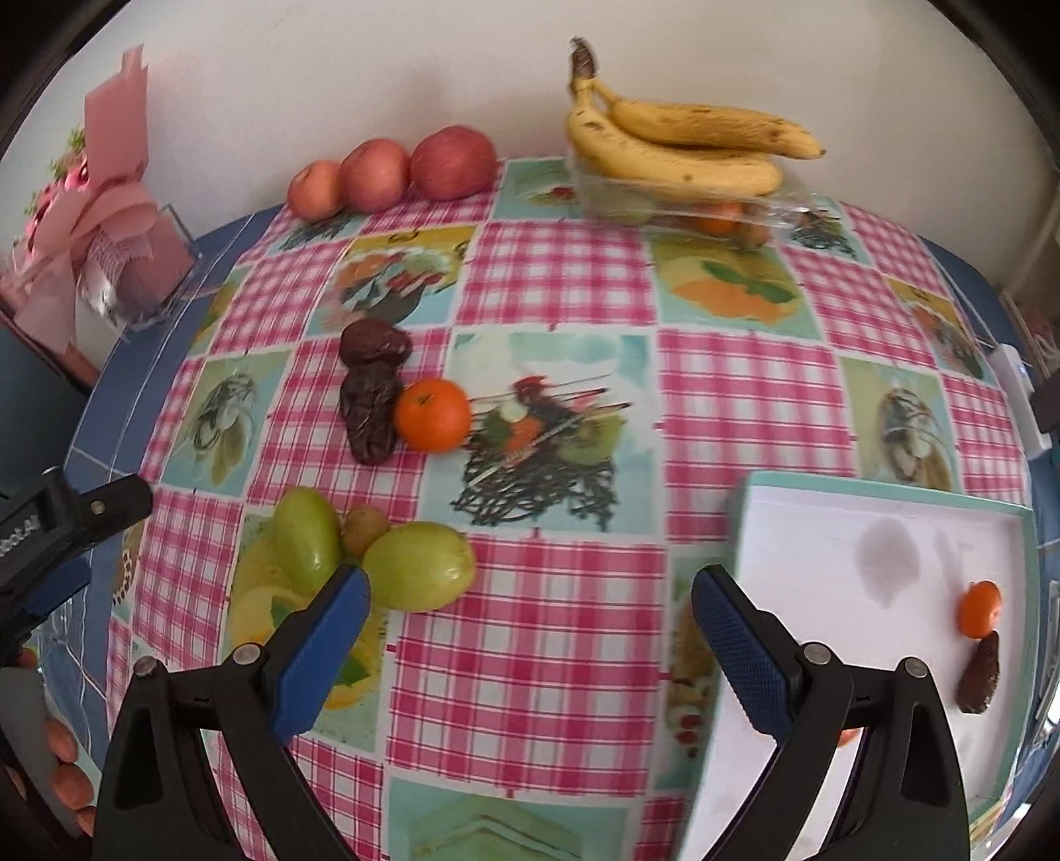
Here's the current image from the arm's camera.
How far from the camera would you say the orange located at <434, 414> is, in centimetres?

18.8 centimetres

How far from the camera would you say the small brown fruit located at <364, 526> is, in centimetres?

17.6 centimetres

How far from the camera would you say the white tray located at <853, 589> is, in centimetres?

15.3 centimetres

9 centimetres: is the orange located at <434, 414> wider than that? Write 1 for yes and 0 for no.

0

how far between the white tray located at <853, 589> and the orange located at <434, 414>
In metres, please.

0.235 metres

